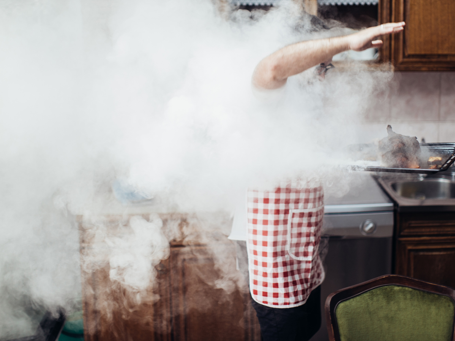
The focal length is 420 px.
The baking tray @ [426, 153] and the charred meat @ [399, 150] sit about 0.5 ft from each other.
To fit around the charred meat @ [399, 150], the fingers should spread 0.4 ft.
